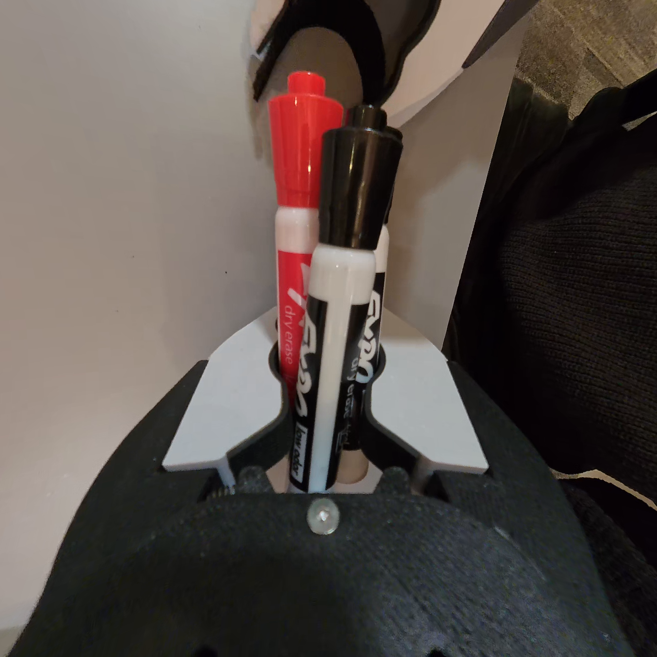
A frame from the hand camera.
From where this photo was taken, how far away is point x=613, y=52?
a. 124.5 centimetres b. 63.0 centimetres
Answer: a
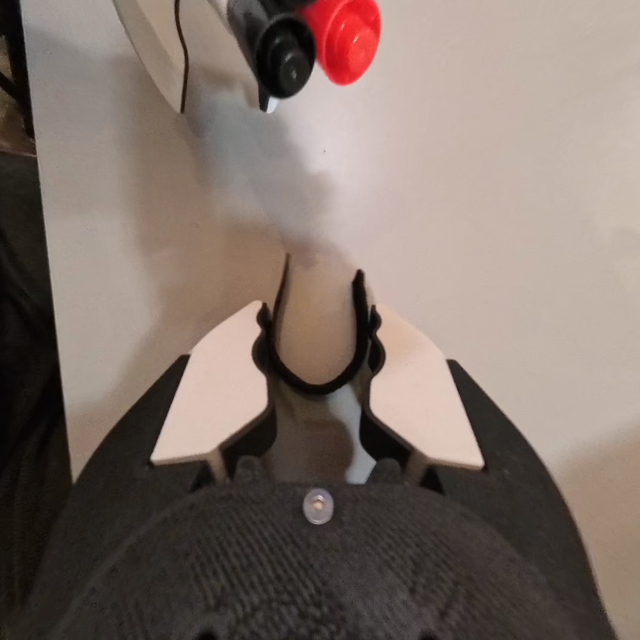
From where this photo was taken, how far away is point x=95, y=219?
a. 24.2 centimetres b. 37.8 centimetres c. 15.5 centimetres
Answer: c
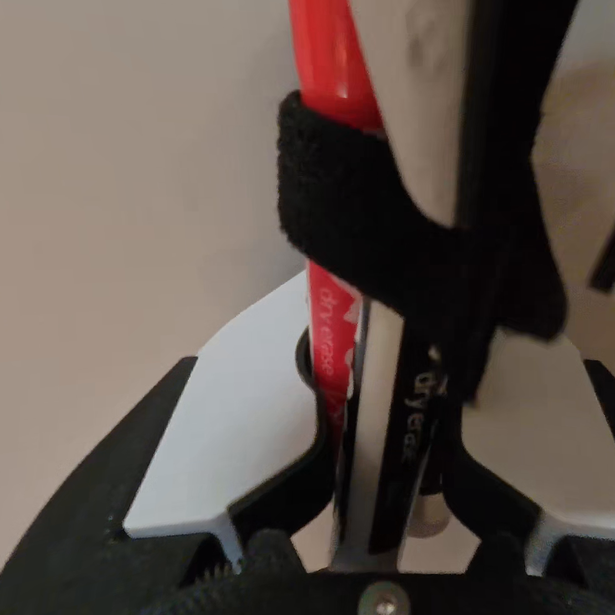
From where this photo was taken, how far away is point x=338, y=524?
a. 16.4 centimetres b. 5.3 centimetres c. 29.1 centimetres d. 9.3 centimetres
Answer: d
